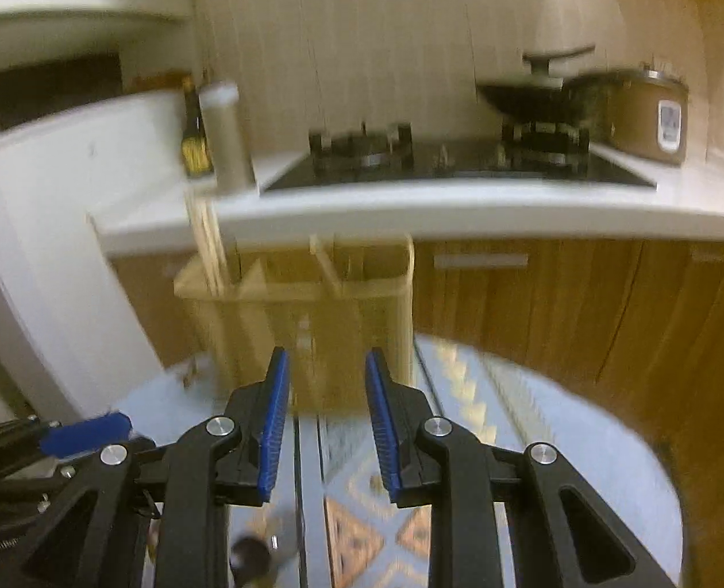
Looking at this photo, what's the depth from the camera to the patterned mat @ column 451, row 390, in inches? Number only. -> 12.8
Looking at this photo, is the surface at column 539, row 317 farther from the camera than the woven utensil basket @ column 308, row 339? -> Yes.
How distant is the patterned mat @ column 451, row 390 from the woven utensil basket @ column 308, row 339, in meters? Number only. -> 0.155
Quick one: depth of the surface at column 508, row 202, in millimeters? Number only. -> 436
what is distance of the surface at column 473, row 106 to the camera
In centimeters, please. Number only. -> 86.9
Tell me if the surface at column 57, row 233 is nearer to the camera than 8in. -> No.
